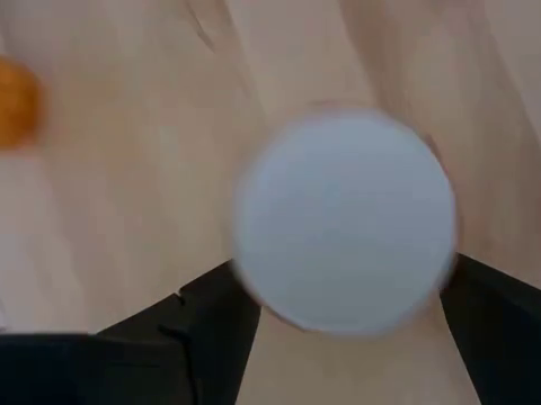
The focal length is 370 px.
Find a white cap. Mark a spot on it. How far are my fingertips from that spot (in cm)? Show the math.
Where the fingertips would meet: pixel (359, 269), depth: about 11.0 cm
White cap: pixel (346, 206), depth: about 8.0 cm
Forward = object depth - fingertip depth = 8.0 - 11.0 = -3.0 cm
Right of the fingertips: about -0.5 cm
Down from the fingertips: about -1.9 cm
Total distance = sqrt(forward^2 + right^2 + down^2) = sqrt((-3.0)^2 + (-0.5)^2 + (-1.9)^2) = 3.6 cm
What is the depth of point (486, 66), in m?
0.144
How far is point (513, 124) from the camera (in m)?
0.143
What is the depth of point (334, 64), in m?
0.148
